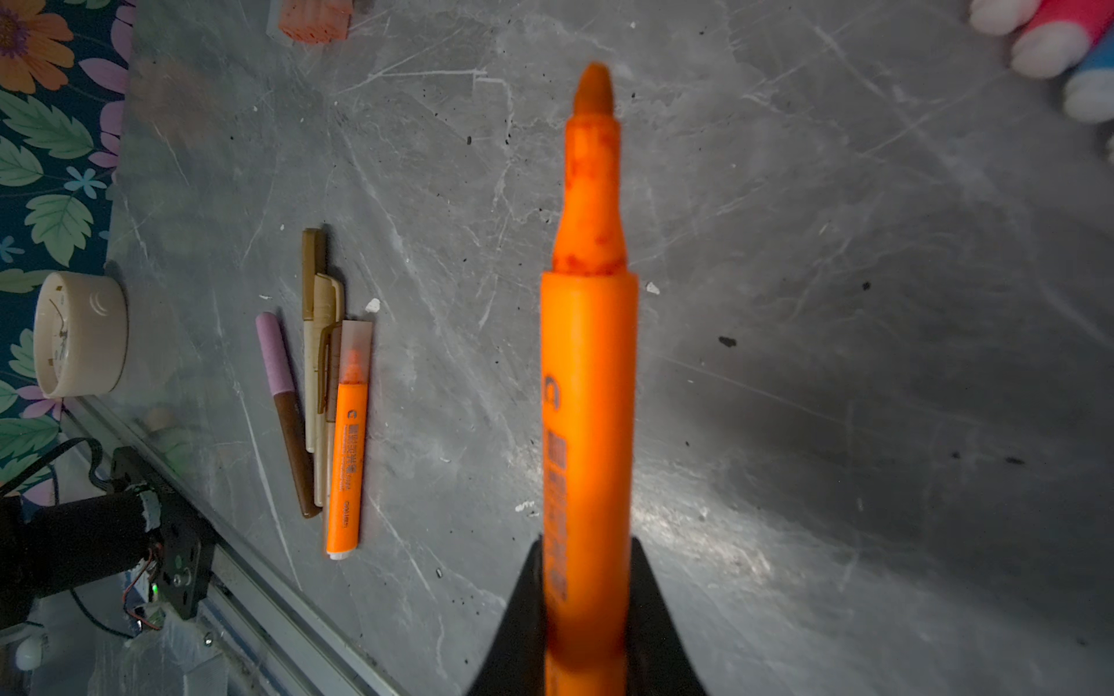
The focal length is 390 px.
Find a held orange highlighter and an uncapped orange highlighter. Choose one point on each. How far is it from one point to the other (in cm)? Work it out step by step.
Held orange highlighter: at (589, 422), depth ≈ 5.7 cm
Uncapped orange highlighter: at (588, 361), depth ≈ 5.6 cm
Offset in the image plane ≈ 0.8 cm
Depth offset = 5.7 - 5.6 = 0.1 cm
Straight-line distance = √(offset in the image plane² + depth offset²) = √(0.8² + 0.1²) = 0.8 cm
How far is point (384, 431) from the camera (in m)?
0.232
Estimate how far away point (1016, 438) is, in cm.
11.3
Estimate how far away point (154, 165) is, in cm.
39.6
